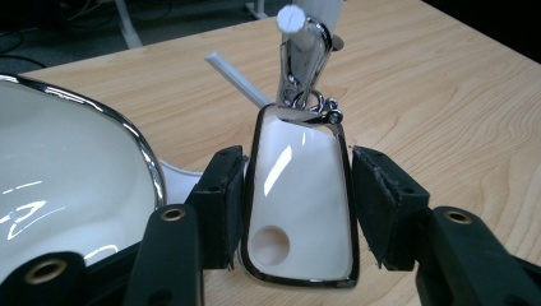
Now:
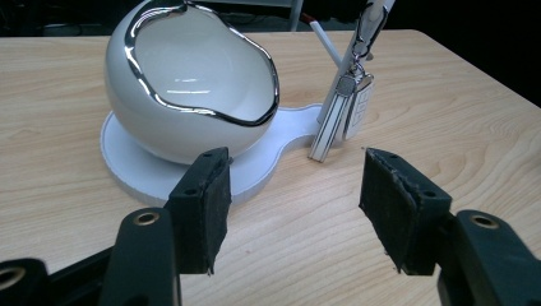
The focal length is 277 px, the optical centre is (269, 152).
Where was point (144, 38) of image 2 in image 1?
out of view
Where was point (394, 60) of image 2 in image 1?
[373, 43]
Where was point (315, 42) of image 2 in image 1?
[266, 36]
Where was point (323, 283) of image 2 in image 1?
out of view
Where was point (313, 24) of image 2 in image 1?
[211, 58]
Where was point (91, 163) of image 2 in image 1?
out of view
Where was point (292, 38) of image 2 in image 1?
[234, 36]
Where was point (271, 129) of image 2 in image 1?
hidden
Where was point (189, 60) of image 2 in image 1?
[12, 154]
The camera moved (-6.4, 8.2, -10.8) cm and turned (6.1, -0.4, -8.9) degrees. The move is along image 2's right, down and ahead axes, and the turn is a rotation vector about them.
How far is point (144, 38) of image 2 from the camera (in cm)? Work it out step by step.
In image 1: out of view, so can't triangulate
Estimated depth ≈ 21.3 cm
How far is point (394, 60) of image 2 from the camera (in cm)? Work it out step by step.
In image 1: (373, 43)
Lens distortion: small
Without the rotation = (373, 43) rotated by (-6.1, 0.4, 8.9) degrees = (385, 92)
Shift in y = 92 − 60 = 32 px
Pixels from centre = 92 − 152 = -60 px
Depth = (focal length × move down − pixels from centre × move ahead) ÷ shift = (277 × 8.2 − (-60) × (-10.8)) ÷ 32 = (2271.4 − 648) ÷ 32 = 1623.4 ÷ 32 = 50.7 cm
